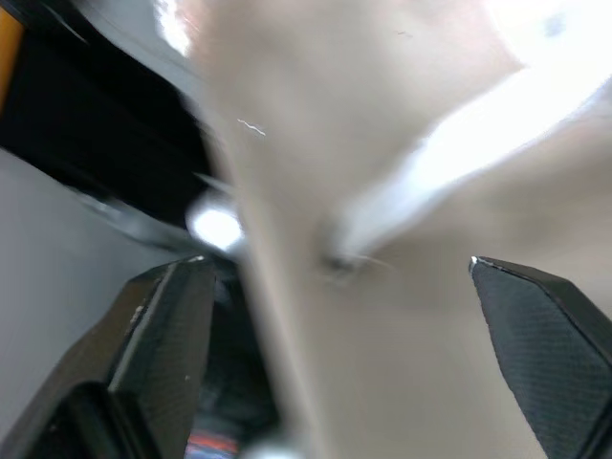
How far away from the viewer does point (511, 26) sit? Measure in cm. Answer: 14.1 cm
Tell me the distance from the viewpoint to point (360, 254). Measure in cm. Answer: 14.8 cm
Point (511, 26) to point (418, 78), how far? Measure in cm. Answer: 3.8 cm
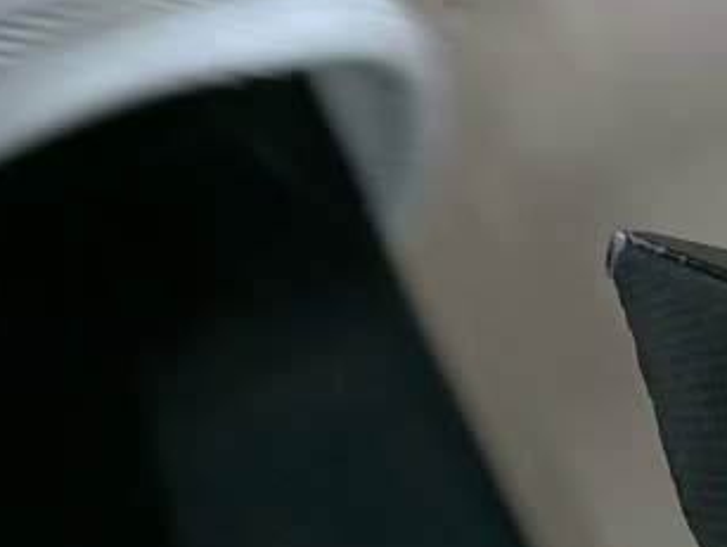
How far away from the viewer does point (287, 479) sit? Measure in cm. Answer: 10.1 cm
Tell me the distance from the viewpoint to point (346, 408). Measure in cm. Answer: 10.5 cm
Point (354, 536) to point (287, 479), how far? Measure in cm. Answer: 0.9 cm
